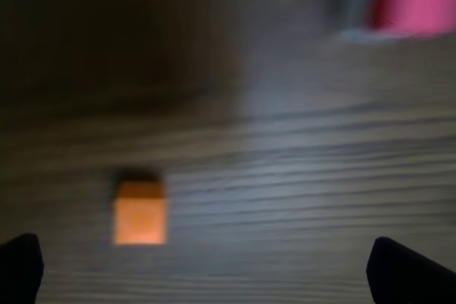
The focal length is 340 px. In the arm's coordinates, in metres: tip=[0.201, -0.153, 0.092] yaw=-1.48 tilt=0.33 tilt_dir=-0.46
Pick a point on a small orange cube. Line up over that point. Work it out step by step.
Small orange cube: pixel (140, 200)
Going straight down, the gripper lands at: (180, 161)
Error right in the image ≈ -0.023 m
Error up in the image ≈ -0.016 m
Image right, in the arm's axes = (cos(yaw), sin(yaw)) = (cos(-1.48), sin(-1.48)) = (0.091, -0.996)
Image up, in the arm's axes = (-sin(yaw), cos(yaw)) = (0.996, 0.091)
Move = error right × image right + error up × image up = -0.023 × (0.091, -0.996) + (-0.016) × (0.996, 0.091) = (-0.018, 0.021) m
Goal = tip + move = (0.201, -0.153) + (-0.018, 0.021) = (0.183, -0.132) m
Distance to move = √((-0.018)² + 0.021²) = 0.028 m
Lined up before the move (within 0.02 m)? 0.028 ≥ 0.02, so no
